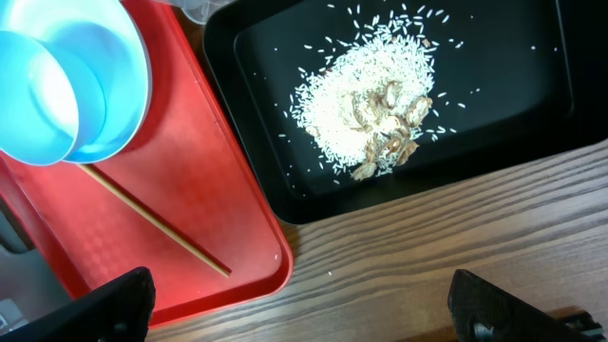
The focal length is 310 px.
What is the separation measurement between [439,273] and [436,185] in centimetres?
10.7

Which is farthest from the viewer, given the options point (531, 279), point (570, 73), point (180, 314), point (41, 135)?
point (180, 314)

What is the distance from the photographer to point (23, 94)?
314 millimetres

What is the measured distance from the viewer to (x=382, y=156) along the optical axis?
27.8cm

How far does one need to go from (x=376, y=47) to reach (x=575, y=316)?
0.31 m

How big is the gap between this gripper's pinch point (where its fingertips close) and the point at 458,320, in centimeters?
4.8

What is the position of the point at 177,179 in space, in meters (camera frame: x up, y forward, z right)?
(-0.010, 0.325, -0.131)

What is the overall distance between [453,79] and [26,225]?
0.49 metres

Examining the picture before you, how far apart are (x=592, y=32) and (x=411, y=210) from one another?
184 millimetres

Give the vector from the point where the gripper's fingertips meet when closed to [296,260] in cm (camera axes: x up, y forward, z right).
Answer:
(-6.2, 23.4, -0.4)

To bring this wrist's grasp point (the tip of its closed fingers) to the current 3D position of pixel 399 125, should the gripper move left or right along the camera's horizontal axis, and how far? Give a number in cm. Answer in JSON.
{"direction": "right", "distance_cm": 8.5}

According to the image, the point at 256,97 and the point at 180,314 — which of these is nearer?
the point at 256,97

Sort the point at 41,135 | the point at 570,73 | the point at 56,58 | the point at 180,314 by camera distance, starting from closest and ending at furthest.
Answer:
the point at 570,73 → the point at 56,58 → the point at 41,135 → the point at 180,314

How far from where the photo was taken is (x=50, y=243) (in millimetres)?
379

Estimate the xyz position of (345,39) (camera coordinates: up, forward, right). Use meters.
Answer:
(0.109, 0.257, 0.037)

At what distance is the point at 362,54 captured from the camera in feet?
0.85

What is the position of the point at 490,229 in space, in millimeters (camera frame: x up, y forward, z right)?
(-55, 283, 176)

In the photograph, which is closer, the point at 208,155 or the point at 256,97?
the point at 256,97

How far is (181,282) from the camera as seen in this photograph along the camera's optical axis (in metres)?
0.36

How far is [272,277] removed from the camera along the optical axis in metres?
0.34

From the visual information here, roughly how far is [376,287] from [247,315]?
0.16 meters

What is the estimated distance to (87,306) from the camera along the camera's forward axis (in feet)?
0.22

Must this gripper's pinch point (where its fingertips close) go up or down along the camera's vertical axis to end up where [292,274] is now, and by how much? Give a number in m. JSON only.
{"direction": "down", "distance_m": 0.073}

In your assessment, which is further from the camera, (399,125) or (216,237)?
(216,237)

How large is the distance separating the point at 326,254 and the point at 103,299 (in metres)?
0.27

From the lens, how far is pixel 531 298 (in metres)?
0.29

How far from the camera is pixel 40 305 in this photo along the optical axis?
1.235 ft
